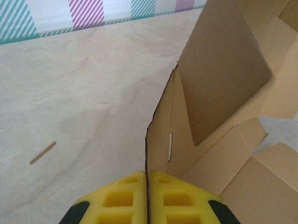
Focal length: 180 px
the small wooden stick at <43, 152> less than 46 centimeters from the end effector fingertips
Yes.
